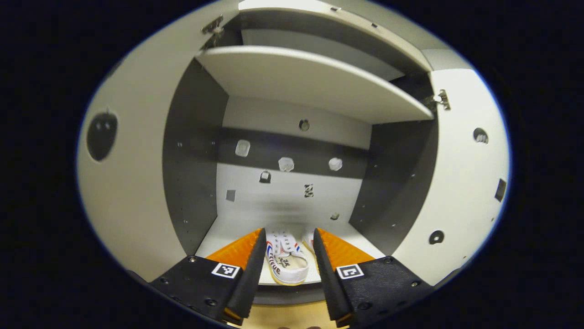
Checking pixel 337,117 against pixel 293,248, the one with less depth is pixel 293,248.
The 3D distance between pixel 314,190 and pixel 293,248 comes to 23.1 centimetres.
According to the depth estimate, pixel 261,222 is 43.7 centimetres from the camera.
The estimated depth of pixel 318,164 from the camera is 44.0 centimetres.
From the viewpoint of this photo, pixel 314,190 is 45.8 centimetres away.
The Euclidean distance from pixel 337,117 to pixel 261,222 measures 45.2 centimetres.
